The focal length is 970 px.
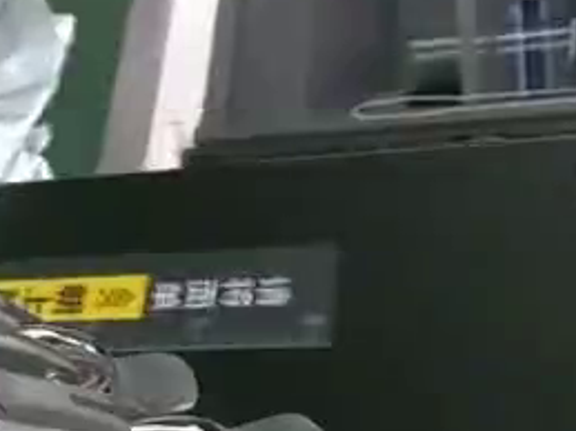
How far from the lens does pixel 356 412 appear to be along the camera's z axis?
13.88 inches

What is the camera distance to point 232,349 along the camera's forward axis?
38.0 centimetres

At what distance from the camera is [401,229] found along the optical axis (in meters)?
0.39

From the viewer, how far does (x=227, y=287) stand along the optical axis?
1.299 ft

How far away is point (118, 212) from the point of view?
431mm

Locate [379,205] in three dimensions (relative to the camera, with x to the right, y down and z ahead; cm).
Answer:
(3.8, -0.4, 40.2)

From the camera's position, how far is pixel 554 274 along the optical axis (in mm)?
366

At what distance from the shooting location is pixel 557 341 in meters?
0.35

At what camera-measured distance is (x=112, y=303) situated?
1.326ft

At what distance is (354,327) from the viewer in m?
0.37
